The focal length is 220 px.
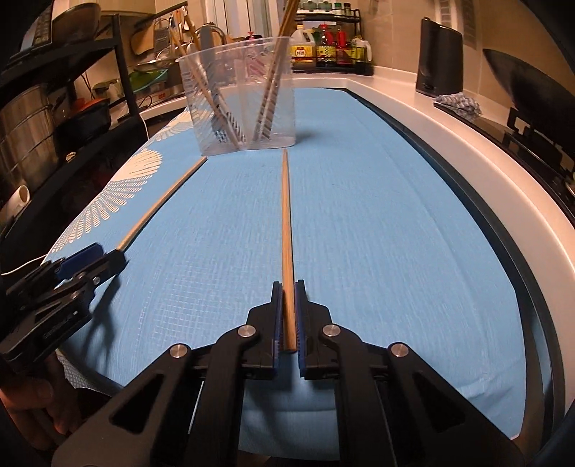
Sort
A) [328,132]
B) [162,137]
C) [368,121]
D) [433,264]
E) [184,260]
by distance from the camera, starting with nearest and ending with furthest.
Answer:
[433,264] < [184,260] < [328,132] < [368,121] < [162,137]

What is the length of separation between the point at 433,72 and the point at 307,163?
0.520 m

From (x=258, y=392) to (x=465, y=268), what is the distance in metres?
0.162

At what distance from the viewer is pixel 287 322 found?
115 mm

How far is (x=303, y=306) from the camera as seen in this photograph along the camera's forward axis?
98mm

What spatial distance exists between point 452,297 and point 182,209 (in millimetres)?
242

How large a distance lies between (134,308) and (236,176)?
172 mm

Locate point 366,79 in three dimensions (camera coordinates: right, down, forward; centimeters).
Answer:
(28.9, -57.1, 62.3)

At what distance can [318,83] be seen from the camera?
613 mm

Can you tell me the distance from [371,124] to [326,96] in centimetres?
26.7

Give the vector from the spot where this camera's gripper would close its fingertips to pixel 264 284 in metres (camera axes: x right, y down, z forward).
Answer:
(-0.016, -0.006, 0.007)

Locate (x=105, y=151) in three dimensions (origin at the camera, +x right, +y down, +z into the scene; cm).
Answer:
(-66.2, -30.8, 55.7)

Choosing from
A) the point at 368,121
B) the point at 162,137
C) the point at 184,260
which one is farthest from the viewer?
the point at 162,137

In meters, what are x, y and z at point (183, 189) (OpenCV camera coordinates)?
(-0.120, -0.054, 0.232)

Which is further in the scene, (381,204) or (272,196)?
(272,196)

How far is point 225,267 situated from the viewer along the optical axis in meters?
0.148

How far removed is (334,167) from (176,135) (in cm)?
36.6

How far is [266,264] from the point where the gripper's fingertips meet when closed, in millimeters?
29

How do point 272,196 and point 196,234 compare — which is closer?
point 196,234

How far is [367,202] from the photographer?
18.5 centimetres

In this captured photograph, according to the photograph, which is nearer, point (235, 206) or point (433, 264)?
point (433, 264)

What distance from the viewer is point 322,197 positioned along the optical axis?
195 millimetres

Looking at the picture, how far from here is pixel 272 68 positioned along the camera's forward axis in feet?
0.696

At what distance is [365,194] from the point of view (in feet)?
0.638

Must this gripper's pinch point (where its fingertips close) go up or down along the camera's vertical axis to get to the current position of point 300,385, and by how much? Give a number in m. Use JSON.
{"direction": "down", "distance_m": 0.038}

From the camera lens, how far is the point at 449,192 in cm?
19.2

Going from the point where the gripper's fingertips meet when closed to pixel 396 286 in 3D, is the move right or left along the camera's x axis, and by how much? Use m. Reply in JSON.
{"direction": "right", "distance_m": 0.068}
